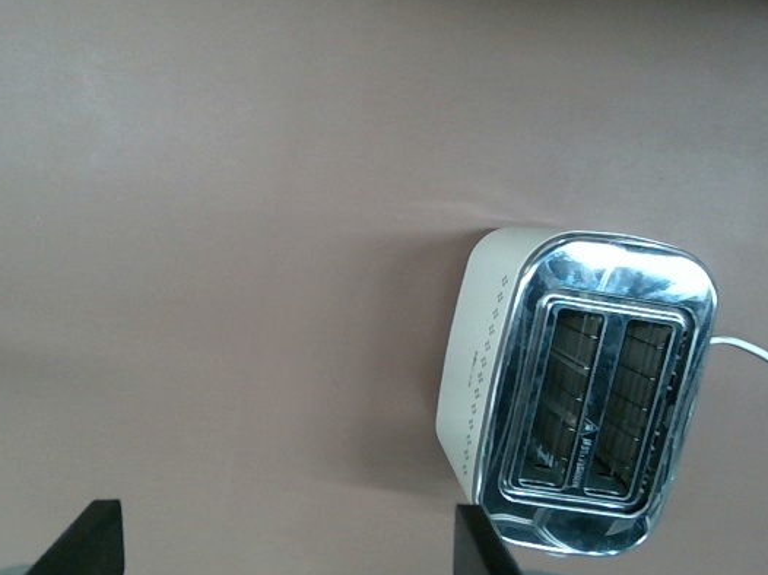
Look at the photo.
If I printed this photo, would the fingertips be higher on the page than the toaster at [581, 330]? no
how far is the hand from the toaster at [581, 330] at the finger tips 13.1 in
